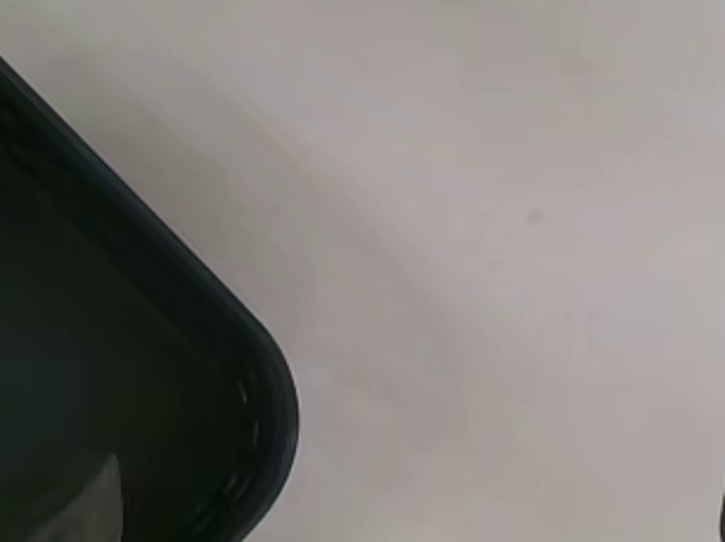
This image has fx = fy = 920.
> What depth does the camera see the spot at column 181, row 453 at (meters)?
0.226 m.
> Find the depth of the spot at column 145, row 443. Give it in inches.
8.8 in.
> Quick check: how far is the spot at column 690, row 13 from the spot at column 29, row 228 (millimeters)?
196 mm.
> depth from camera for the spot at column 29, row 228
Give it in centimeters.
23.1 cm.
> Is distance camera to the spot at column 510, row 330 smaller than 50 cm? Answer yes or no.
Yes.
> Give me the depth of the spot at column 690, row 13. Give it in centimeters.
27.3 cm.
